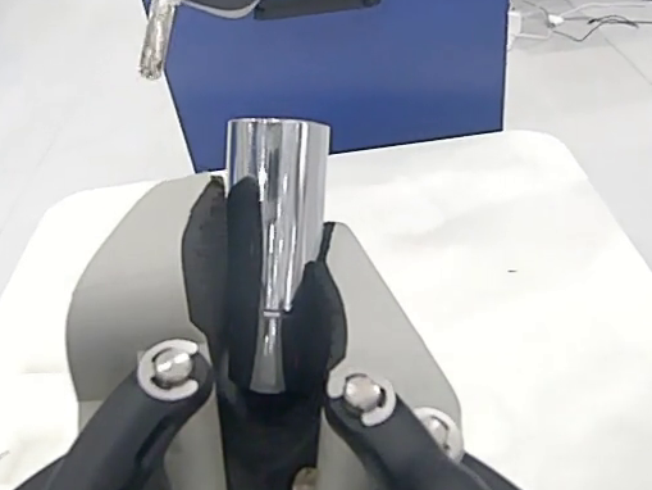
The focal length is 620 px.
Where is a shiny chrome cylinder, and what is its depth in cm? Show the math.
Position in the image: (278, 219)
Edge pixels: (279, 118), (279, 390)
Apparent span = 390 − 118 = 272 px
True span ≈ 5.1 cm
Distance from the camera = focal length × true span ÷ apparent span = 620 × 5.1 ÷ 272 = 11.6 cm
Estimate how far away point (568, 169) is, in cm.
61.7
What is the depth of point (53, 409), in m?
0.455
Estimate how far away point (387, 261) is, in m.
0.565
